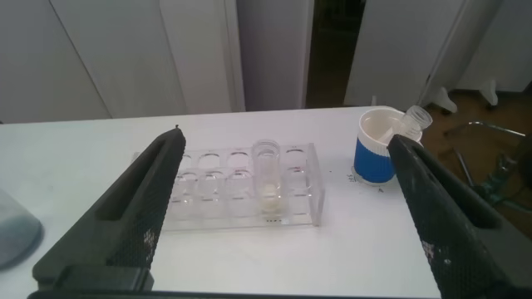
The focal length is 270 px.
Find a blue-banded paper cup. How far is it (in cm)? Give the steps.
Position in the image: (374, 171)
Endpoints: (371, 183), (383, 107)
Size in the image = sqrt((383 - 371)^2 + (183 - 107)^2) = 77 px
Physical size ≈ 10.7 cm
Depth = focal length * physical size / size in the image = 270 * 10.7 / 77 = 37.5 cm
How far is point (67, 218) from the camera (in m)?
0.360
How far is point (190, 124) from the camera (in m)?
0.489
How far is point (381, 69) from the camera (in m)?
1.404
